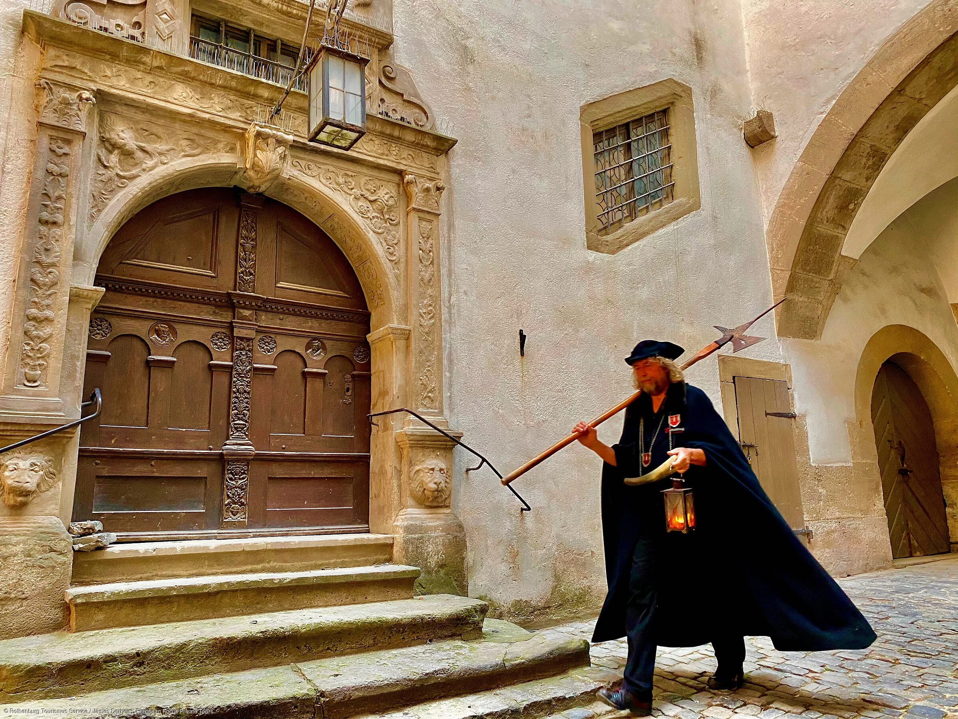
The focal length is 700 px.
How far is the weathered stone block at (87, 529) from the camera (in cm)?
346.9
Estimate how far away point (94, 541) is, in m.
3.412
